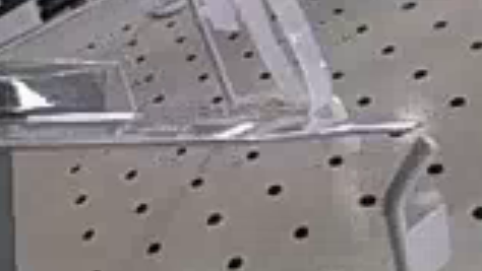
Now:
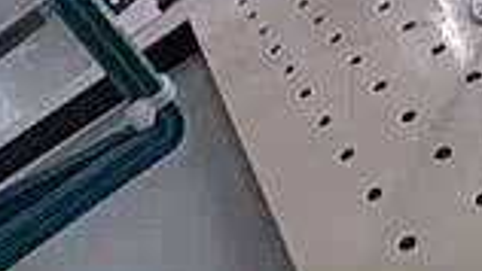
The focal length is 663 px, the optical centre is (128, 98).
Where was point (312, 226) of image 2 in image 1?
out of view
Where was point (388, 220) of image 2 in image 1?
out of view
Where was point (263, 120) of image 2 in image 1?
[36, 188]
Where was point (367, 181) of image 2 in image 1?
[94, 264]
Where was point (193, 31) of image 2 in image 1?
hidden
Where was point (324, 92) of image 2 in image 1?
[90, 172]
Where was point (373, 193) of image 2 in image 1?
out of view
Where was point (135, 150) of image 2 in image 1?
out of view
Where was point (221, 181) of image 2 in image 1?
out of view
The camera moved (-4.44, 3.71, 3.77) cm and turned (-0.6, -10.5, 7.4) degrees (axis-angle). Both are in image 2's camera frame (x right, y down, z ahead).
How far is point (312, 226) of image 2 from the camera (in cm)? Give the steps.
Match in image 1: out of view, so can't triangulate
Estimated depth: about 25.6 cm
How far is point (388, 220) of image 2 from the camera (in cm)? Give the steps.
Match in image 1: out of view, so can't triangulate
Estimated depth: about 23.5 cm
